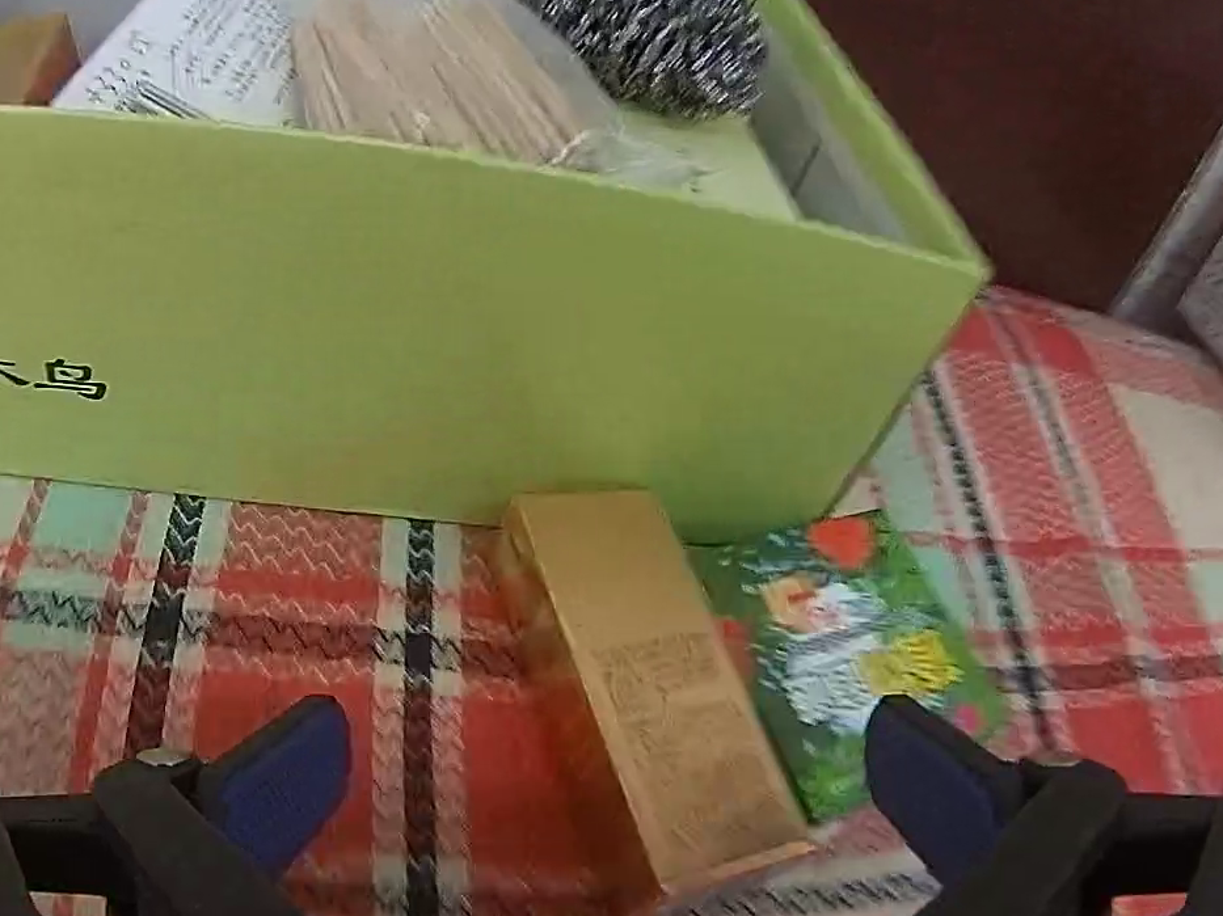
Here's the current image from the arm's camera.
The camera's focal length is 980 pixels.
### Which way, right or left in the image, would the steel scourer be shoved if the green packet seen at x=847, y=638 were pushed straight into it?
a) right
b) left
b)

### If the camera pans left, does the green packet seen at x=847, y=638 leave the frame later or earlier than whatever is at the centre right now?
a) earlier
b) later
a)

